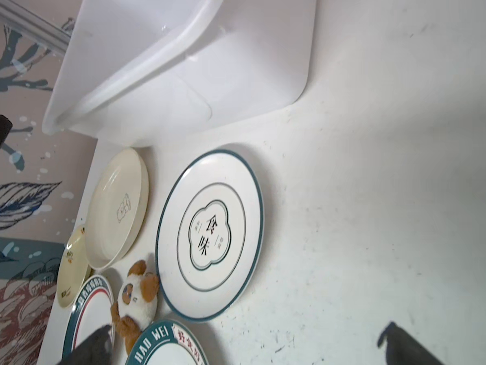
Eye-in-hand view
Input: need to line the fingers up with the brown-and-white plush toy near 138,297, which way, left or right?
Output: Left
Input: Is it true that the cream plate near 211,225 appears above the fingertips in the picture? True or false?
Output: True
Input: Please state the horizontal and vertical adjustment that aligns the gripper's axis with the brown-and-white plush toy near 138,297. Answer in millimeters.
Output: Left 134 millimeters, down 180 millimeters
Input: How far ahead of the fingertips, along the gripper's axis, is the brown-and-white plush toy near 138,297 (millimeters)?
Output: 182 millimeters
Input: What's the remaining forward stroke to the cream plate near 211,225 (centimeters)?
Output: 20.9 centimeters
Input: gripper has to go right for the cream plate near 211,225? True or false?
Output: False
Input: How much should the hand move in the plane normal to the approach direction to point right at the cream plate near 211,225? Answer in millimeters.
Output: Left 42 millimeters, down 99 millimeters
